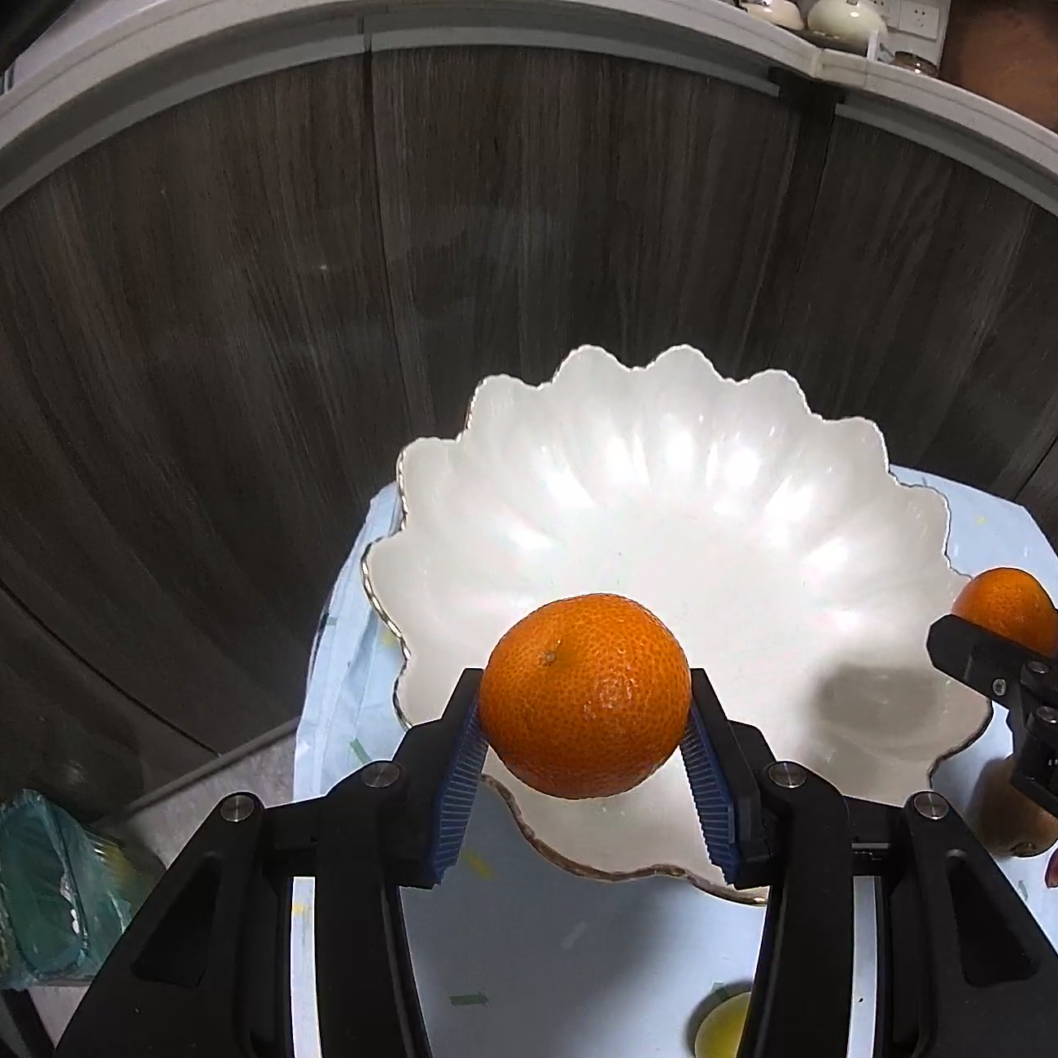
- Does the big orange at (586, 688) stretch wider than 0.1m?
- No
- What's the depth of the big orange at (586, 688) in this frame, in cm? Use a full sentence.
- The big orange at (586, 688) appears at a camera distance of 9cm.
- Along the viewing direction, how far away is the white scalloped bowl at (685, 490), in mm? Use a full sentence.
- The range from the camera to the white scalloped bowl at (685, 490) is 291mm.
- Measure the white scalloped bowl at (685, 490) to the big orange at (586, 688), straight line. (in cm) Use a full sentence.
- A string stretched from the white scalloped bowl at (685, 490) to the big orange at (586, 688) would measure 22cm.
